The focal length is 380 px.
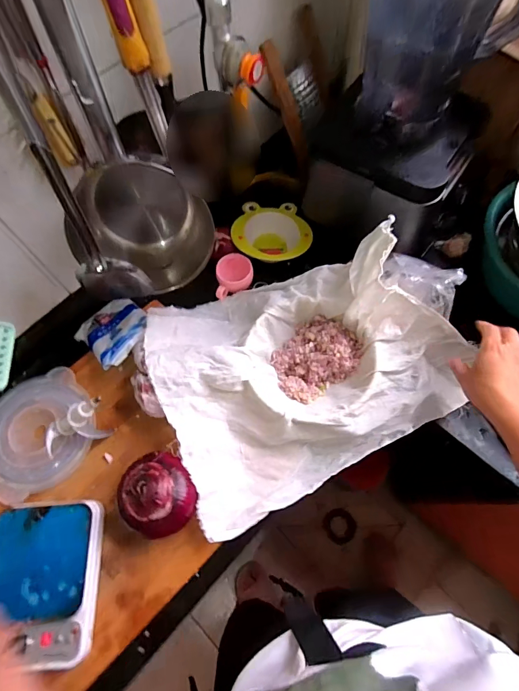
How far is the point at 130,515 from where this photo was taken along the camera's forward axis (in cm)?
50.3

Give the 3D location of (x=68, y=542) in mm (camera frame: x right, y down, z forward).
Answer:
(-265, 274, 524)

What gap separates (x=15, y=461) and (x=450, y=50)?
83.2 cm

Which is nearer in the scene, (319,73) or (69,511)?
(69,511)

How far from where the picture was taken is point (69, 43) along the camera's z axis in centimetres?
33.3

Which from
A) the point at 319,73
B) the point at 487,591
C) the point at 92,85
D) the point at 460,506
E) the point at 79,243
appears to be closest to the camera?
the point at 92,85

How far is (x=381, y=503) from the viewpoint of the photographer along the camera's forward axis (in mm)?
1417

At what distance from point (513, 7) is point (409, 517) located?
1.418m

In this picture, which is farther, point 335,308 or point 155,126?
point 335,308

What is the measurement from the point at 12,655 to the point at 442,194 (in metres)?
0.764

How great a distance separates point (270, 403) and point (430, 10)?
506mm

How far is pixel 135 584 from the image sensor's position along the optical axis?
522mm

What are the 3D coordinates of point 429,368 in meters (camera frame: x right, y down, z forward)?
(0.266, 0.037, 0.592)

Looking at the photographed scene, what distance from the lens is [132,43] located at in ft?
1.245

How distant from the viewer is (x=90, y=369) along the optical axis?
642mm

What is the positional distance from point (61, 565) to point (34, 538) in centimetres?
5.7

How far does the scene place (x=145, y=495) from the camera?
1.631 feet

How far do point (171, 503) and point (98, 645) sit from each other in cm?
20.9

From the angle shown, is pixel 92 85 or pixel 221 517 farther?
pixel 221 517

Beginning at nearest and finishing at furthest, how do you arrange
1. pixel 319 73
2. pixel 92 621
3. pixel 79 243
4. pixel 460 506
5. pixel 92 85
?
pixel 92 85
pixel 79 243
pixel 92 621
pixel 319 73
pixel 460 506

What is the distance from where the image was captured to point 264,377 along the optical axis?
603 mm

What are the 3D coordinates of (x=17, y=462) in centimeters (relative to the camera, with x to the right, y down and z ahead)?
(-38.1, 18.4, 59.4)

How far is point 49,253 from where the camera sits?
594 mm
